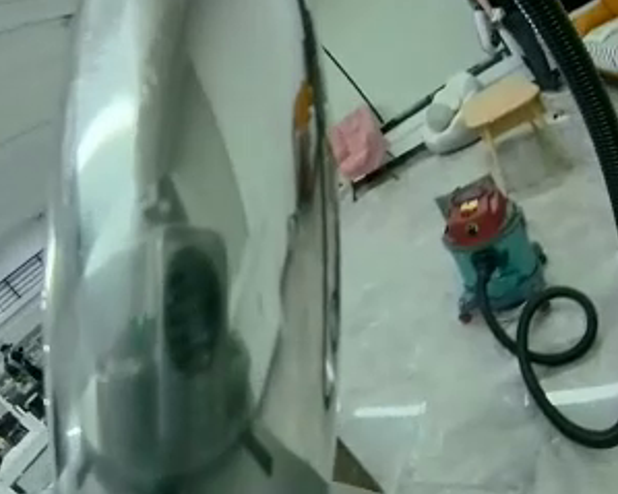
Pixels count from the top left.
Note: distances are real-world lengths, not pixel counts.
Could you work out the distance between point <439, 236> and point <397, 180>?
Approximately 1.68 metres.
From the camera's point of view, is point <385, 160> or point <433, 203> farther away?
Point <385, 160> is the farther one.
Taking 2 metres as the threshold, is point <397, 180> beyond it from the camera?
yep
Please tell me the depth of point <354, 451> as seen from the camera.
Looks like 1.04 metres.
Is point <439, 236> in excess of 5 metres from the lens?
nope
